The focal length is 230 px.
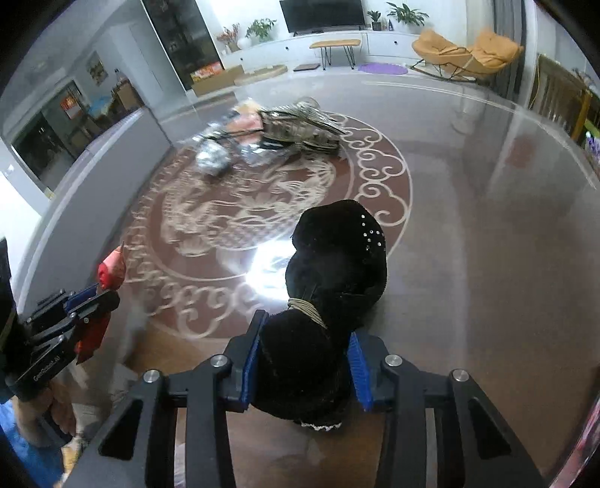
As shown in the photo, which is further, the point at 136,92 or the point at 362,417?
the point at 136,92

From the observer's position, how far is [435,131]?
0.717ft

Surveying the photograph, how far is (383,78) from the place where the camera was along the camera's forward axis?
34.1cm

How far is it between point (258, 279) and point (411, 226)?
0.396 feet

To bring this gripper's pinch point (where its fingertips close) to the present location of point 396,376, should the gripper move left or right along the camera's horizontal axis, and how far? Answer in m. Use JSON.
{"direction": "right", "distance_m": 0.031}

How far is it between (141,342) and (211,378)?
0.503 feet

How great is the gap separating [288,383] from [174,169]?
0.356 m

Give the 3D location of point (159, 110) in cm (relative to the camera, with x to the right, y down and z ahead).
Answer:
(-223.6, -232.6, 257.9)

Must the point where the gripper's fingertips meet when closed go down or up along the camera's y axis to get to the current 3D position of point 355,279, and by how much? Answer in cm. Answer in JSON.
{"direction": "up", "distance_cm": 2.6}

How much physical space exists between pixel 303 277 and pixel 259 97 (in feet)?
1.321

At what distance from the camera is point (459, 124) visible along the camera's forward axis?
0.733 ft

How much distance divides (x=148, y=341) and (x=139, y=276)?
0.076 meters

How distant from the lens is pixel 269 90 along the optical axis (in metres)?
0.397

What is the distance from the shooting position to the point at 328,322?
0.330 feet

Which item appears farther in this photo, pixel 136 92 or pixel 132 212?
pixel 136 92

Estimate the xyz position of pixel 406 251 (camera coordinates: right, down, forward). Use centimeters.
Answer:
(7.4, -0.5, 15.2)

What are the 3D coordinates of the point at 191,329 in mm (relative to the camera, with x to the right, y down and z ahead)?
(-84, 54, 157)

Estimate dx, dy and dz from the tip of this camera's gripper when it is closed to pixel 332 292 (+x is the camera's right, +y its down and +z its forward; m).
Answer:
(0.014, -0.020, -0.023)

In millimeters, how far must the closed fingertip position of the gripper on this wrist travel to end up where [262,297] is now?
41

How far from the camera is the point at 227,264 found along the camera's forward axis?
17.8 centimetres

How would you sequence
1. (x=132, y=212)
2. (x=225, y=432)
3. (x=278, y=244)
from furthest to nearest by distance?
(x=132, y=212) → (x=278, y=244) → (x=225, y=432)

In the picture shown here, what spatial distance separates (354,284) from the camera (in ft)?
0.369

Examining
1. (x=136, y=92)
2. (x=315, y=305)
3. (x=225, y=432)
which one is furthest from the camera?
(x=136, y=92)

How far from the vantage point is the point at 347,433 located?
10.3cm

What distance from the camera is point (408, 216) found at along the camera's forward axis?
16.5 centimetres

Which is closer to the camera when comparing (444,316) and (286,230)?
(444,316)

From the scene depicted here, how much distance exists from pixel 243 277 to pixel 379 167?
0.515ft
